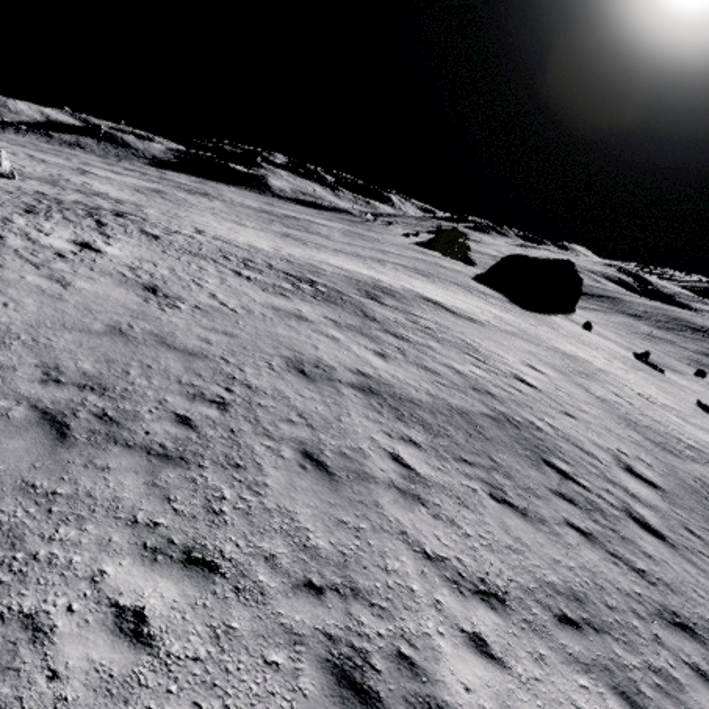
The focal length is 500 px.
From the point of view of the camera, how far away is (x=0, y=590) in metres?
5.34

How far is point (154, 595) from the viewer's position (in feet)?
18.9

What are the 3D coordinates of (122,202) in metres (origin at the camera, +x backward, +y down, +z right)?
(-41.37, -12.51, -18.73)

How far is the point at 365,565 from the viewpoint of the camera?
7.15 meters

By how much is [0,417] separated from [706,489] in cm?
1828

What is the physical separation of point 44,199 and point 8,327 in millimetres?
21147

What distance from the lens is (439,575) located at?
7503 millimetres

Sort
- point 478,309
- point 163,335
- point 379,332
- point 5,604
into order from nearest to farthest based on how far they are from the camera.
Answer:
point 5,604
point 163,335
point 379,332
point 478,309

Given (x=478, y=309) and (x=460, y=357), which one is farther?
(x=478, y=309)

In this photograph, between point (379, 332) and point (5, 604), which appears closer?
point (5, 604)

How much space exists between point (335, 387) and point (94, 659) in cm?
803

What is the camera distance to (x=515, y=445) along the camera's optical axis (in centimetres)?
1304

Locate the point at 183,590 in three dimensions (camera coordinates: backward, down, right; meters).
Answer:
(-5.95, 2.60, -1.87)

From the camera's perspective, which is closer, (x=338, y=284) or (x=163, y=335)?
(x=163, y=335)

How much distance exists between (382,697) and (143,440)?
5059mm

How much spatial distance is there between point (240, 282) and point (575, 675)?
54.8ft

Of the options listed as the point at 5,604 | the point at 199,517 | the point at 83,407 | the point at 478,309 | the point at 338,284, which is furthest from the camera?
the point at 478,309

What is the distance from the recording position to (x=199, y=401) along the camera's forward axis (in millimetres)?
9923

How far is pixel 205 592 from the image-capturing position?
19.7 ft

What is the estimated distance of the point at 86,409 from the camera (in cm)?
863

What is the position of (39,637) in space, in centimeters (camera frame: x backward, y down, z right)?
(-500, 255, -284)

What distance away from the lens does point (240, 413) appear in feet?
32.6

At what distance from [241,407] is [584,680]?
23.2 feet
